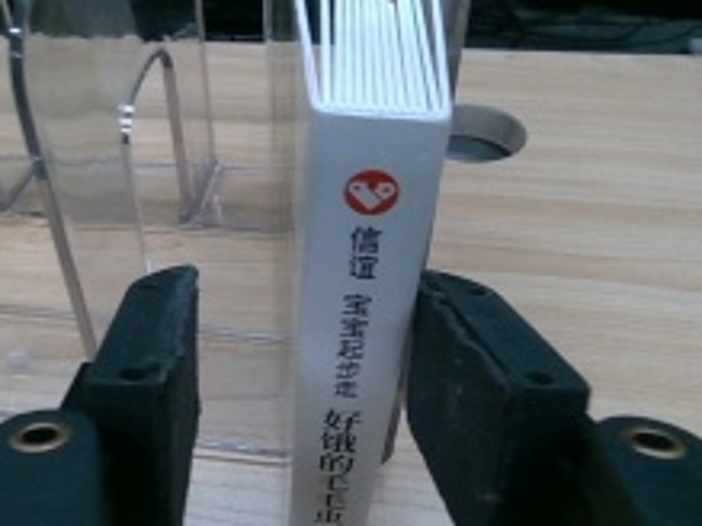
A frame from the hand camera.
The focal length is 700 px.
In this photo, does the white book located at [367, 290] lie less than 6 inches from the point the shot was taken from?
Yep
Please verify whether the lens is less than 5 inches from the point at [488, 485].
Yep
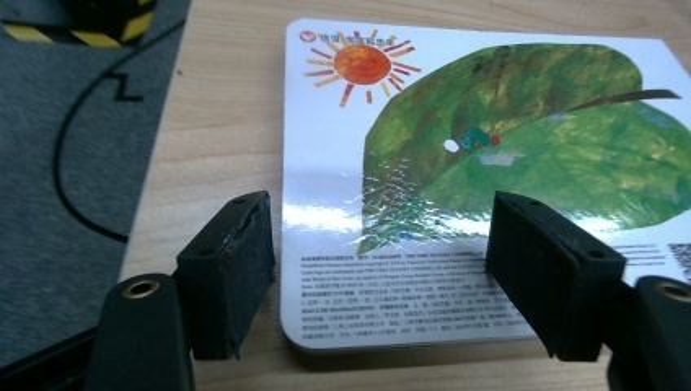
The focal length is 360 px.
In this photo, does the board book located at [479, 178] lie less than 10 inches from the point the shot was taken from?
Yep
Please verify whether the lens is less than 10 inches from the point at [349, 74].
Yep
